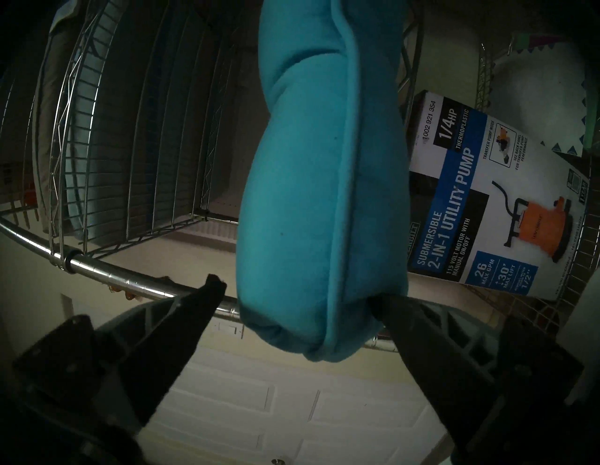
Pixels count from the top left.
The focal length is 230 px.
Say the depth of the spot at (180, 434).
(A) 223.4cm (B) 150.8cm (C) 101.7cm (D) 68.7cm

(C)

Please give distance of the spot at (440, 355) from the spot at (189, 413).
(A) 138.6cm (B) 82.5cm (C) 29.2cm (D) 49.1cm

(A)

Length of the straight line joining the spot at (205, 244) and the spot at (446, 138)?
(A) 35.3cm (B) 74.3cm

(B)

Of the spot at (216, 255) and the spot at (189, 413), which is a longer way from the camera?
(A) the spot at (216, 255) (B) the spot at (189, 413)

(B)

What depth would a depth sensor at the camera report for the spot at (440, 355)?
(A) 27.8cm (B) 13.1cm (C) 6.2cm

(C)

Which one is deeper in the image, the spot at (446, 138) or the spot at (238, 437)?
(A) the spot at (238, 437) (B) the spot at (446, 138)

(A)

Is the spot at (205, 244) nearer than 200cm to the camera or not?
(A) No (B) Yes

(B)

